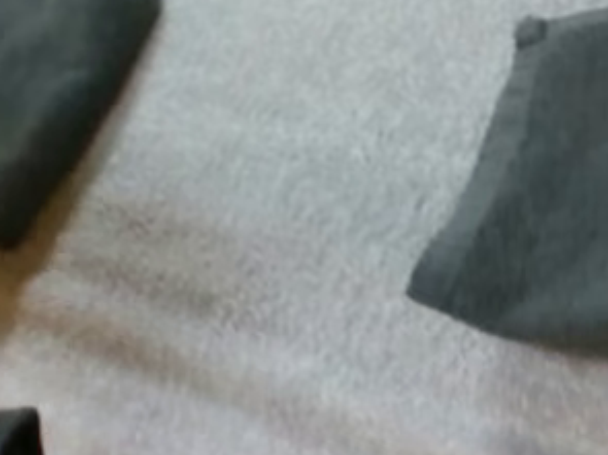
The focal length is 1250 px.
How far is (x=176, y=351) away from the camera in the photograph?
0.502 meters

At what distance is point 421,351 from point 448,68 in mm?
113

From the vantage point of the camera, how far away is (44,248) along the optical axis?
565 mm

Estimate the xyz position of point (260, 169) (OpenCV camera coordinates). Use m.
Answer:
(-0.018, -0.024, 0.514)

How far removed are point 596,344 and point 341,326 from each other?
0.099 meters

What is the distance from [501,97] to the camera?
458 millimetres

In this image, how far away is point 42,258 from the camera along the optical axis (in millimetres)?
563

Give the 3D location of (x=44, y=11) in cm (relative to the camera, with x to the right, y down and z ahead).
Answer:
(-12.0, -10.0, 57.4)

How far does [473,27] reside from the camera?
19.05 inches

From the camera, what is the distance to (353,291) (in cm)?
46.7

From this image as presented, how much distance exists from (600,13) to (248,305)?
0.172 m

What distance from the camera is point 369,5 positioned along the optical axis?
1.695ft

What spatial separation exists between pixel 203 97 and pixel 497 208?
0.162 m

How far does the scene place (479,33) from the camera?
1.577ft
